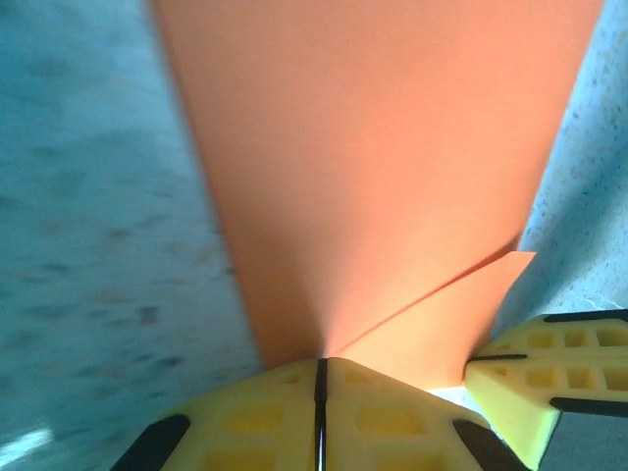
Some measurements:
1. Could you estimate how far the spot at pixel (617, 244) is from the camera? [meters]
0.232 meters
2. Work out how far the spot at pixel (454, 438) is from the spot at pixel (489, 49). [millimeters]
74 millimeters
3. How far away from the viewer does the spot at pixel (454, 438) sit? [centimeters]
5.7 centimeters
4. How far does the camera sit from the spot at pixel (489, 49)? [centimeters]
7.8 centimeters
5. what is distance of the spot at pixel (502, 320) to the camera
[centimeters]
16.4 centimeters
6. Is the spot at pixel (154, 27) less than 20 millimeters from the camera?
no
